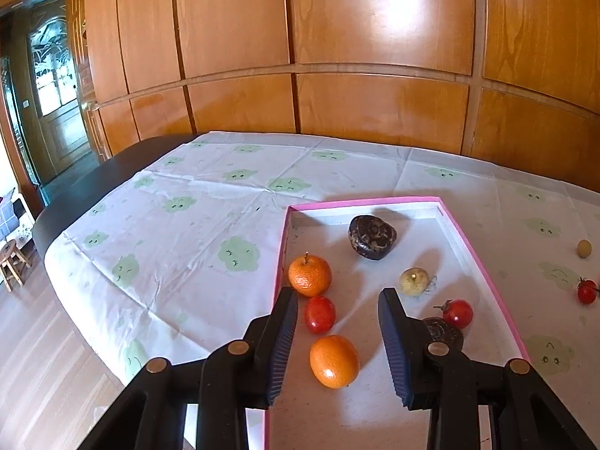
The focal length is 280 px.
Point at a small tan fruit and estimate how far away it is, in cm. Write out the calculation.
Position in the image: (415, 280)
Edges: (399, 281), (429, 281)
Span in pixels = 429 - 399 = 30 px
Physical span ≈ 2.7 cm
Depth = focal length · physical span / span in pixels = 280 · 2.7 / 30 = 25.2 cm
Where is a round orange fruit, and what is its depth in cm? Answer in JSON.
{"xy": [334, 358], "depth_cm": 17.2}
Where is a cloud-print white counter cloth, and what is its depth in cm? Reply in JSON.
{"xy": [168, 268], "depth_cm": 28.8}
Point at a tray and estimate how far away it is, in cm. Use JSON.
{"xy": [350, 440], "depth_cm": 14.7}
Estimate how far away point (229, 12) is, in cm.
49.9
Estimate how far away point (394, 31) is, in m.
0.433
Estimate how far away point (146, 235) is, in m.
0.342
